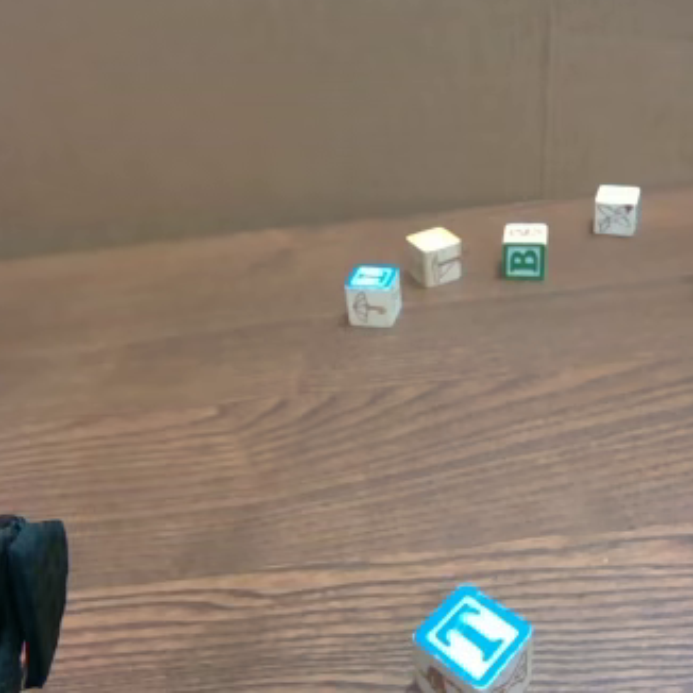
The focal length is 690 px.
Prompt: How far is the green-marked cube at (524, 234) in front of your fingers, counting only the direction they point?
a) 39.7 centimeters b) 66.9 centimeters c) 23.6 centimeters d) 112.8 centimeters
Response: a) 39.7 centimeters

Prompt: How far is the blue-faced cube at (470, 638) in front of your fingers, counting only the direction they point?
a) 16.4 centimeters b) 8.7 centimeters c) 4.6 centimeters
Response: b) 8.7 centimeters

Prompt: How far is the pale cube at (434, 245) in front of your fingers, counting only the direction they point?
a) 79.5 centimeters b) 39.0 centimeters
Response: b) 39.0 centimeters

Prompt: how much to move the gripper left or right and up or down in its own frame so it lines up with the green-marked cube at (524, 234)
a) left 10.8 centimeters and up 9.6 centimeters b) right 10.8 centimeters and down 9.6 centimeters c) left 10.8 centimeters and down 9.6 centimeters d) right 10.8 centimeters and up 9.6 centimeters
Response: b) right 10.8 centimeters and down 9.6 centimeters

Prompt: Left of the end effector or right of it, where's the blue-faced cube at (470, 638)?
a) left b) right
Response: b) right

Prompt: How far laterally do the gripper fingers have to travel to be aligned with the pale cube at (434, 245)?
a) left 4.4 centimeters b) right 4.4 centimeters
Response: b) right 4.4 centimeters

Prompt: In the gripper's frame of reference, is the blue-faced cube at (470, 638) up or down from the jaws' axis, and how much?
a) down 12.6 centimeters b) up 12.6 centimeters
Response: a) down 12.6 centimeters

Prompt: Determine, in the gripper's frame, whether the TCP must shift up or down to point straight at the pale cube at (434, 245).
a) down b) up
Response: a) down

